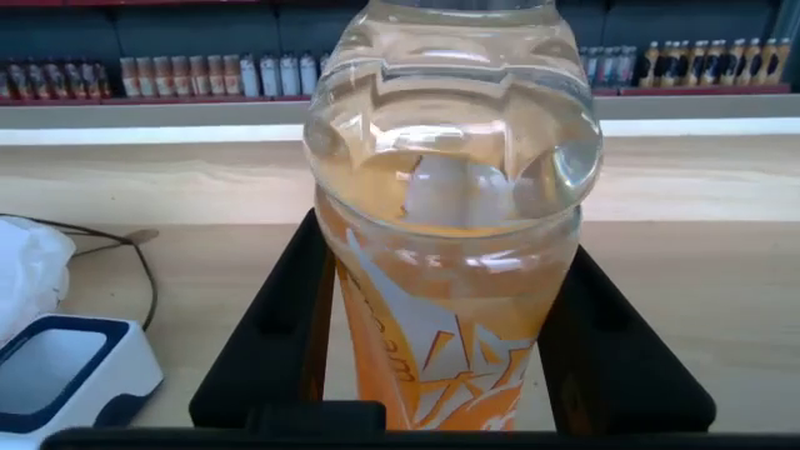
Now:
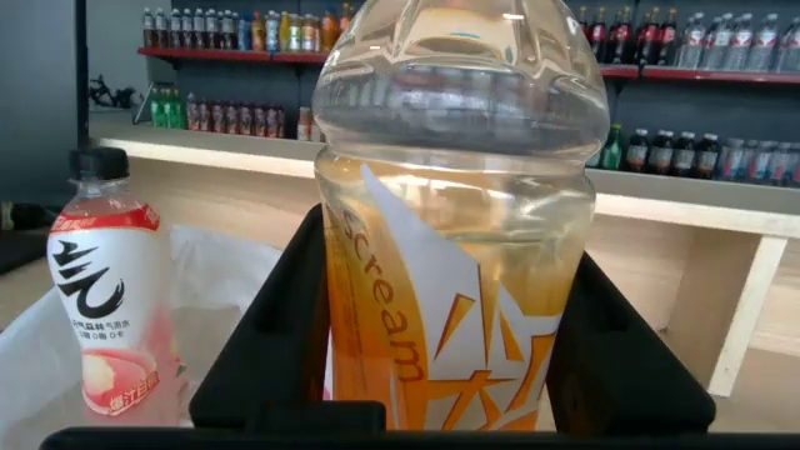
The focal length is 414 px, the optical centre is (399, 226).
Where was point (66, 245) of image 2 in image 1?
out of view
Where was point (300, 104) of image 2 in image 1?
[122, 55]
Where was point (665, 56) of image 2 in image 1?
out of view
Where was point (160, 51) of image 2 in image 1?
out of view
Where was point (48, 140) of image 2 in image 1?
out of view
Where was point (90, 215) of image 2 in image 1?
out of view
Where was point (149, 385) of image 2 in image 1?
out of view
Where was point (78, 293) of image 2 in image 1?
out of view
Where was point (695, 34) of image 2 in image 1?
out of view
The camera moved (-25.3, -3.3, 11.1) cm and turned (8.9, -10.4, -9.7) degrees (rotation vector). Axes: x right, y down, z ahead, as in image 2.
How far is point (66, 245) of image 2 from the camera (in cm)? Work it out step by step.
Same point in image 1: out of view, so can't triangulate
Depth by eye ≈ 23.8 cm
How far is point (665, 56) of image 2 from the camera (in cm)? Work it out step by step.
Same point in image 1: out of view, so can't triangulate
Depth by eye ≈ 141.6 cm
